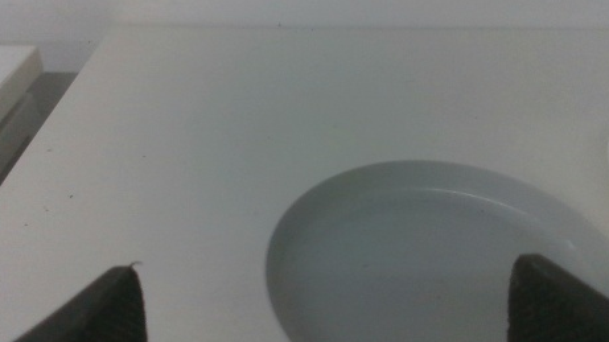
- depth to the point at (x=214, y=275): 12.8 inches
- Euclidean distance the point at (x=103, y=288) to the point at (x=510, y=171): 13.4 inches
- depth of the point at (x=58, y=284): 12.6 inches
